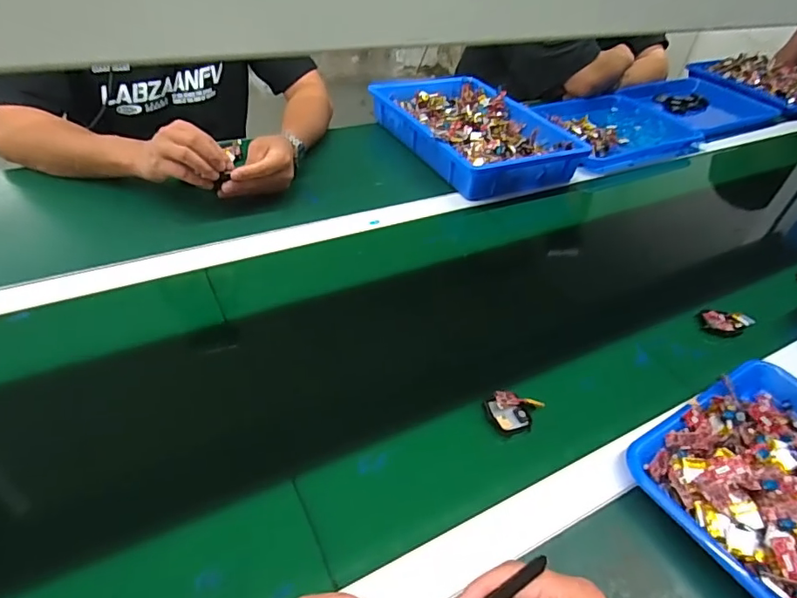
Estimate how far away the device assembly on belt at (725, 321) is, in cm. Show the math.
Edge pixels: (696, 315), (755, 323)
True size ≈ 7.4 cm
Size in pixels = sqrt((755 - 696)^2 + (323 - 315)^2) = 60 px
Focal length ≈ 500 px
Distance from the camera = focal length * true size / size in pixels = 500 * 7.4 / 60 = 61.7 cm
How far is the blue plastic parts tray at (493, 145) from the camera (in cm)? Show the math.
Edge pixels: (379, 82), (552, 186)
True size ≈ 36.9 cm
Size in pixels = sqrt((552 - 379)^2 + (186 - 82)^2) = 202 px
Distance from the camera = focal length * true size / size in pixels = 500 * 36.9 / 202 = 91.3 cm
